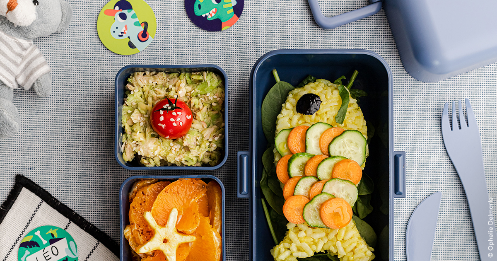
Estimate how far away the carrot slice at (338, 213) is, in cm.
45.0
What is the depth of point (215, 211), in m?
0.48
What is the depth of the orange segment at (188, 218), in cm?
46.0
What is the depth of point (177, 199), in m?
0.46
